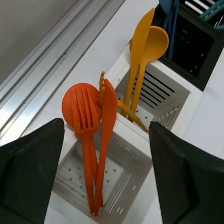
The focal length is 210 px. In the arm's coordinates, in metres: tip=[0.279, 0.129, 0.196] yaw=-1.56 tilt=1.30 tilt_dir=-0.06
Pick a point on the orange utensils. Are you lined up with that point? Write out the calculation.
Orange utensils: at (89, 126)
Where the gripper would land if lowered straight down: (94, 139)
Offset right in the picture ~ -0.007 m
Offset up in the picture ~ 0.008 m
Picture right, in the arm's axes = (cos(yaw), sin(yaw)) = (cos(-1.56), sin(-1.56)) = (0.011, -1.000)
Picture up, in the arm's axes = (-sin(yaw), cos(yaw)) = (1.000, 0.011)
Move = offset right * picture right + offset up * picture up = -0.007 * (0.011, -1.000) + 0.008 * (1.000, 0.011) = (0.008, 0.007) m
Goal = tip + move = (0.279, 0.129) + (0.008, 0.007) = (0.287, 0.136) m
Distance to move = sqrt(0.008**2 + 0.007**2) = 0.011 m
Lined up (within 0.02 m)? 0.011 < 0.02, so yes
